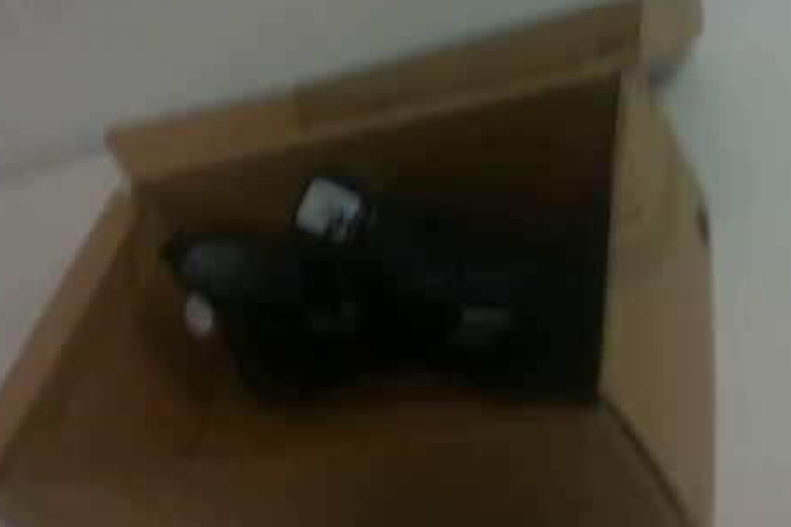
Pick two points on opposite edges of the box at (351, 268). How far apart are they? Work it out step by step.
Actual size ≈ 33.5 cm
Endpoints: (70, 268), (709, 268)
Size in the image = 709 − 70 = 639 px
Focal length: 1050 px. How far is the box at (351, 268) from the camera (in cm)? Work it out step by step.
Depth = focal length × actual size / size in the image = 1050 × 33.5 / 639 = 55.0 cm
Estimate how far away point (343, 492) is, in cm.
43.0
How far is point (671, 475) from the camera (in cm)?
40.2
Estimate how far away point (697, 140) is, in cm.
63.1
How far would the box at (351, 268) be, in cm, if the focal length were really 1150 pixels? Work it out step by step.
Depth = focal length × actual size / size in the image = 1150 × 33.5 / 639 = 60.3 cm
